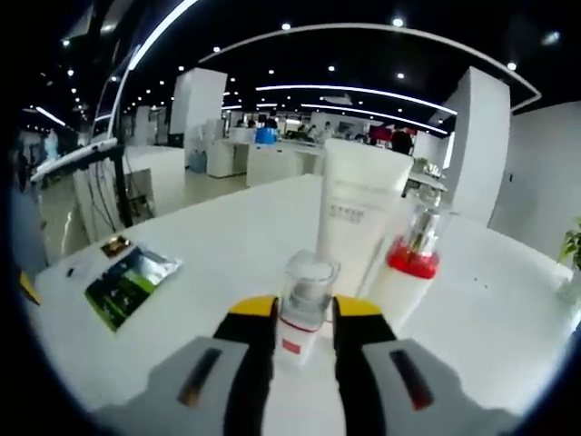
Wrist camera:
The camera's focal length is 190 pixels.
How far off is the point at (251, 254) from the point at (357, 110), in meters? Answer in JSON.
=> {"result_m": 5.986}
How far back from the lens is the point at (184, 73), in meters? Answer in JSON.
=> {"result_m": 2.989}
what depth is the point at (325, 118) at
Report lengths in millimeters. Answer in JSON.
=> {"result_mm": 5151}
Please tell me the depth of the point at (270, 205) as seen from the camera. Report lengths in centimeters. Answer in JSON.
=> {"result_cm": 49.3}
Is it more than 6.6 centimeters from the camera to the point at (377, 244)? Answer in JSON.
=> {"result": true}
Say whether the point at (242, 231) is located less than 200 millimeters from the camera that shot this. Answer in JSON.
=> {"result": false}
